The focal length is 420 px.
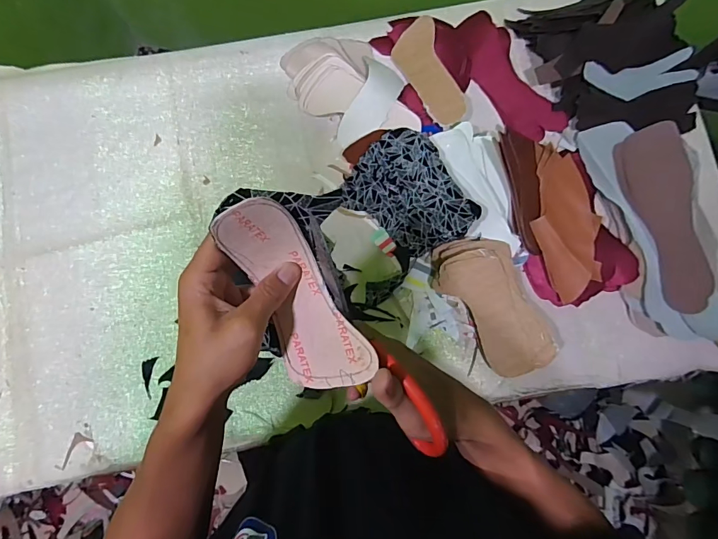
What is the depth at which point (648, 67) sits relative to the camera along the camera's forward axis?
0.611 meters

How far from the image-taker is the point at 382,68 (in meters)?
0.628

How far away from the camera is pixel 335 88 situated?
62.0cm

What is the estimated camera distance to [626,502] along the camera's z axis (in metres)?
1.234

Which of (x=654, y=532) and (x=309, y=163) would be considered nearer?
(x=309, y=163)

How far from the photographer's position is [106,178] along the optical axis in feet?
1.968

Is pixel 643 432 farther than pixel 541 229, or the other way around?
pixel 643 432

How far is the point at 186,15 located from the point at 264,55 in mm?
740

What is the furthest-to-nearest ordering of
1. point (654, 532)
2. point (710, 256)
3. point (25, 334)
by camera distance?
1. point (654, 532)
2. point (710, 256)
3. point (25, 334)

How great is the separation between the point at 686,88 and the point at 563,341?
385 mm

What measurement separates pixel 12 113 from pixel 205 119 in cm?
28.6

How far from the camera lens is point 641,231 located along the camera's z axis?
0.599 meters

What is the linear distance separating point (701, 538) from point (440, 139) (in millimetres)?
1149

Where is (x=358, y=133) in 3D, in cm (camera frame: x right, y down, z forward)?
(-0.3, -20.0, 62.2)

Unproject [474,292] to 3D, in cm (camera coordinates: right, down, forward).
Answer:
(15.0, 3.0, 56.9)

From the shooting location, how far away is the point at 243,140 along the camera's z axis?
0.628 meters

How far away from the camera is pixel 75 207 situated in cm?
59.2

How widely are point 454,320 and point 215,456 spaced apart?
1.242 feet

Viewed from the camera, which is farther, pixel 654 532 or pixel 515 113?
pixel 654 532

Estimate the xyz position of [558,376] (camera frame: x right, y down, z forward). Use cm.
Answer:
(27.0, 14.6, 59.7)

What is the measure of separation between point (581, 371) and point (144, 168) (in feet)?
2.267

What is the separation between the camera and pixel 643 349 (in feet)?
1.997

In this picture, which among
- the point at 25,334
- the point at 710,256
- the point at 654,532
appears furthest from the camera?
the point at 654,532
